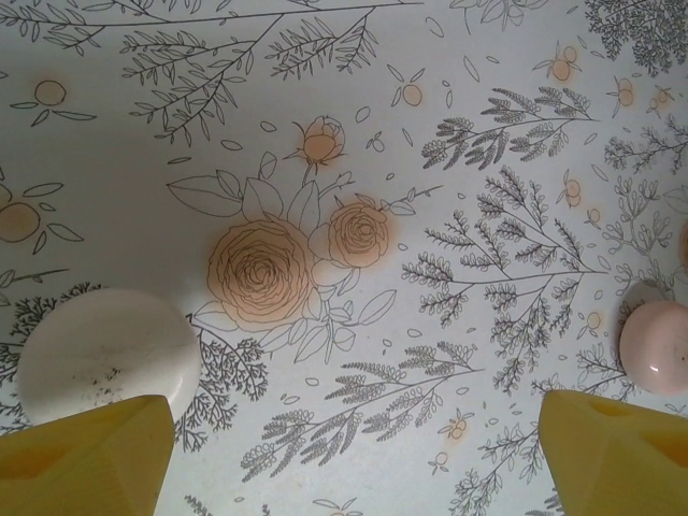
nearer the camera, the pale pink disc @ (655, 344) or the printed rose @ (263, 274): the printed rose
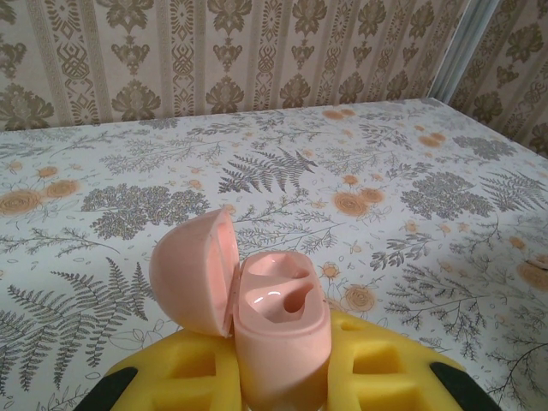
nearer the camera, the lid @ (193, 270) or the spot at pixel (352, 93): the lid @ (193, 270)
